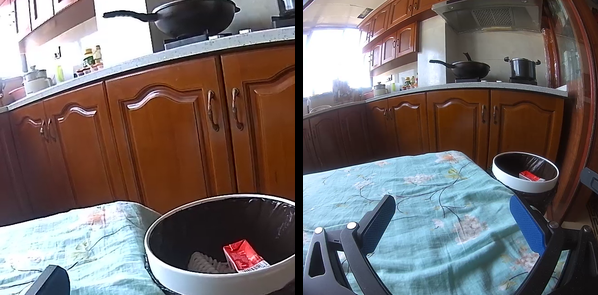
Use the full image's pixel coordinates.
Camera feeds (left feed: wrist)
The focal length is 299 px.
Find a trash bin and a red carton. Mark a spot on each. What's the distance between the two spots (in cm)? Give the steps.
Trash bin: at (229, 280), depth: about 24.8 cm
Red carton: at (243, 255), depth: about 32.9 cm
Gap across the image: about 2.6 cm
Depth gap = 32.9 - 24.8 = 8.1 cm
Distance = sqrt(gap across the image^2 + depth gap^2) = sqrt(2.6^2 + 8.1^2) = 8.5 cm
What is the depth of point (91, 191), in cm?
117.2
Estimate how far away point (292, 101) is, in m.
0.678
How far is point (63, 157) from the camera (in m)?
1.193
